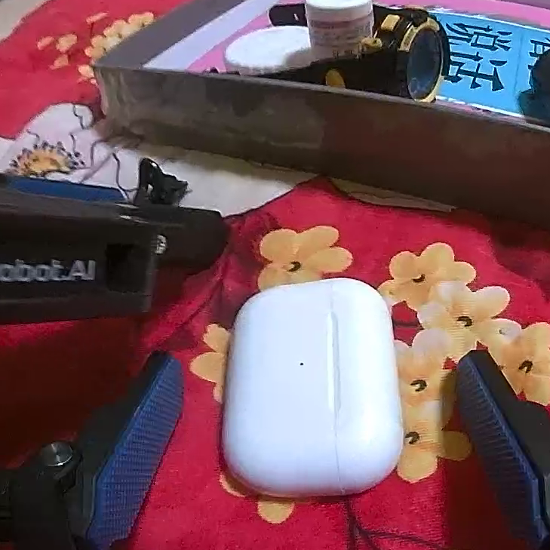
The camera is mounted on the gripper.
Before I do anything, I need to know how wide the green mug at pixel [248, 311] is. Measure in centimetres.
I don't see a green mug.
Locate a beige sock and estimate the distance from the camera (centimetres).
I can't find the beige sock in this picture.
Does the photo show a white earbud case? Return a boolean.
true
